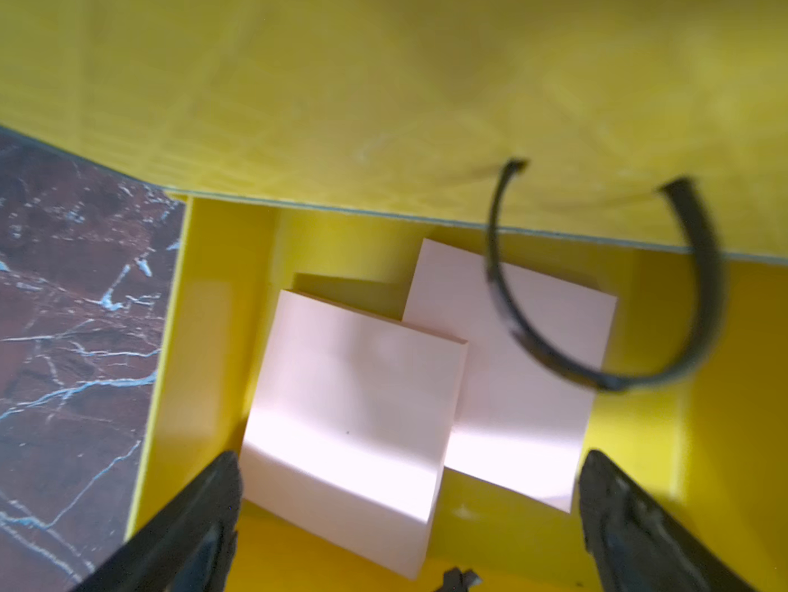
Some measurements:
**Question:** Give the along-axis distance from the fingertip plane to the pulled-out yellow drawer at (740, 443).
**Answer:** Approx. 2.4 cm

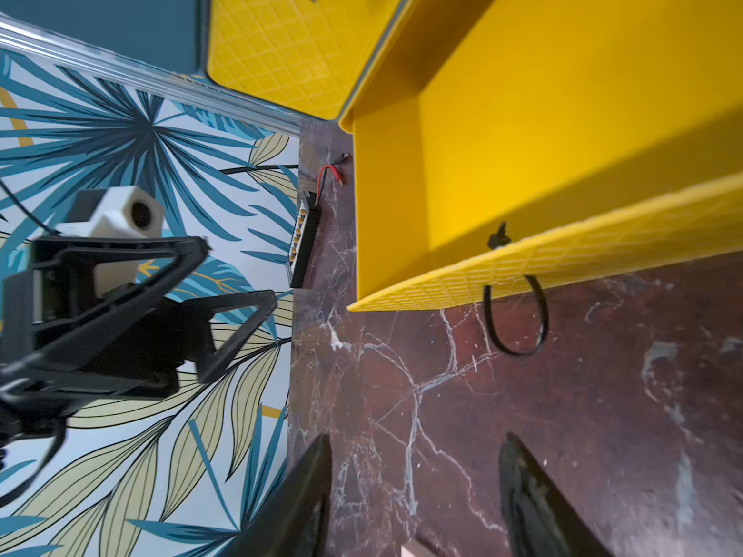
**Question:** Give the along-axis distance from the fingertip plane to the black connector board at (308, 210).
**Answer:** Approx. 41.0 cm

